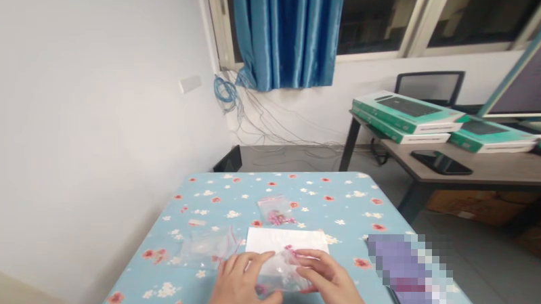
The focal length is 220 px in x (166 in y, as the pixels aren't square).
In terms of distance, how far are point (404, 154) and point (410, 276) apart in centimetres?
48.4

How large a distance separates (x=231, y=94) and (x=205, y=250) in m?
1.81

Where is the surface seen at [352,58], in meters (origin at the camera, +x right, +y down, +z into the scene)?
(0.744, -1.155, 2.239)

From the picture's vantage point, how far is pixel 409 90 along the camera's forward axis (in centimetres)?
206.9

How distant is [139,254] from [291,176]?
1.622ft

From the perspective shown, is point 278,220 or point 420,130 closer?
point 278,220

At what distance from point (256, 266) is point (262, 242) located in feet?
0.55

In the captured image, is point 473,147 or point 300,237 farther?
point 473,147

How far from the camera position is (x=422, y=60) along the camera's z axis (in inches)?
78.73

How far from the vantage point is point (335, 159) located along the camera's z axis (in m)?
2.07

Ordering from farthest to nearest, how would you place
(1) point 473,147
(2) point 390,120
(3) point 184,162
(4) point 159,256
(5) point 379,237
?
1. (3) point 184,162
2. (2) point 390,120
3. (1) point 473,147
4. (5) point 379,237
5. (4) point 159,256

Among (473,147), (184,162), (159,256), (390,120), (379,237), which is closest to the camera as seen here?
(159,256)

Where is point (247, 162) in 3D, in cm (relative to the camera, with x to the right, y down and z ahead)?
(-23.5, 14.7, 209.1)

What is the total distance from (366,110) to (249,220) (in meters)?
0.91

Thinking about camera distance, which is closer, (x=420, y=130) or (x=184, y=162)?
(x=420, y=130)

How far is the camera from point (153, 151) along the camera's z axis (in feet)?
2.72

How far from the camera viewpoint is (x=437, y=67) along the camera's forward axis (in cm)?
193.4

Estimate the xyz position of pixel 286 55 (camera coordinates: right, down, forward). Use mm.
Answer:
(106, -970, 1768)

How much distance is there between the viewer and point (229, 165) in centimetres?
147.2

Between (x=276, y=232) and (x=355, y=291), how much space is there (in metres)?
0.23

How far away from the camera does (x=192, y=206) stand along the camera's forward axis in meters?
0.57

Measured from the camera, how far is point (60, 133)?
497 mm

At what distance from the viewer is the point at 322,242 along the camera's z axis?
454 mm
